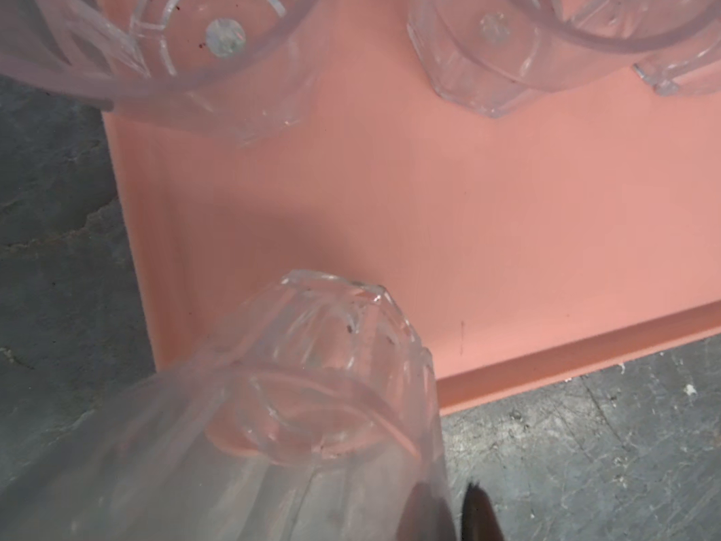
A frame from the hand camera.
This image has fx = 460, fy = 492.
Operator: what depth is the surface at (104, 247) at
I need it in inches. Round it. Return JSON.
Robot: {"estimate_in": 7}
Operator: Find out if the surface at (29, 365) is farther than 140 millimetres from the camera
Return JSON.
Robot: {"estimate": true}
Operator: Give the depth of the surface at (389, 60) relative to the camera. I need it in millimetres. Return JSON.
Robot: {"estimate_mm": 175}
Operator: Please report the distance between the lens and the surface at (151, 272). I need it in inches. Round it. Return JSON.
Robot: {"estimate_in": 7}
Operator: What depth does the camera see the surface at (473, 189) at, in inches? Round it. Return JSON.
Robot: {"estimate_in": 7}
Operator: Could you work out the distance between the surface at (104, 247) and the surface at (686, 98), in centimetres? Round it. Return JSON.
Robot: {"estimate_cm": 24}
